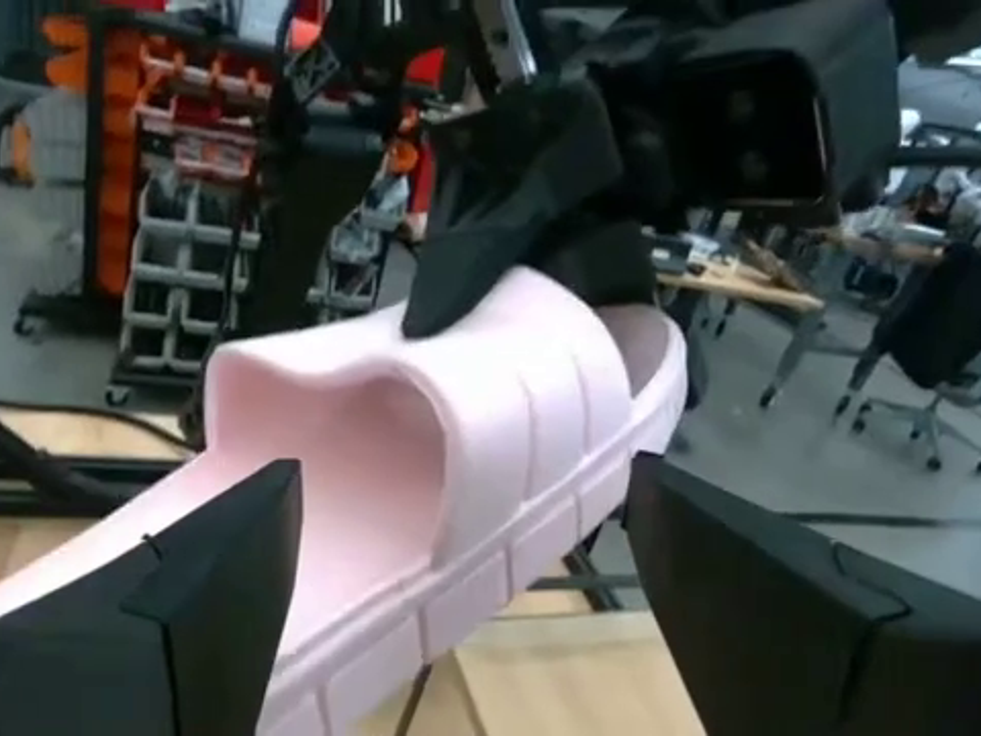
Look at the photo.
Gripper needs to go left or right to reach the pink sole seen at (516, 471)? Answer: right
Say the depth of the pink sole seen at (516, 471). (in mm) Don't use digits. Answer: one hundred forty-nine millimetres
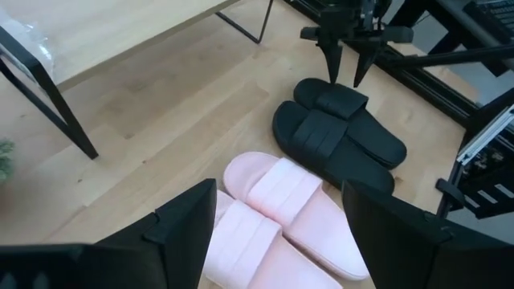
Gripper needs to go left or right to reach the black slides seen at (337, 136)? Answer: right
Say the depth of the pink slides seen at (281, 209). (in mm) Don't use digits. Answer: three hundred forty-four millimetres
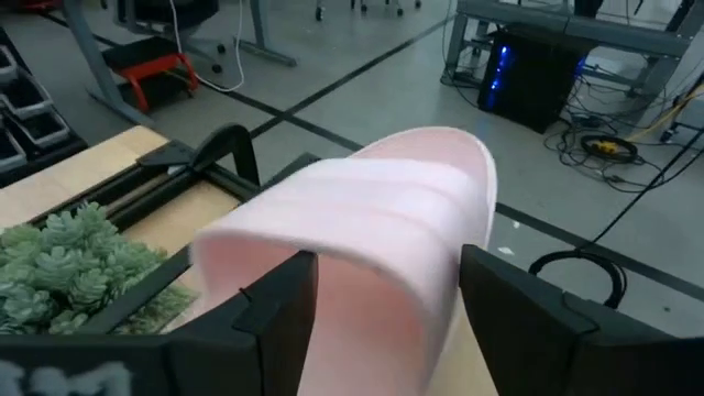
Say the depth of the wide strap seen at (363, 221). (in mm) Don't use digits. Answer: one hundred five millimetres
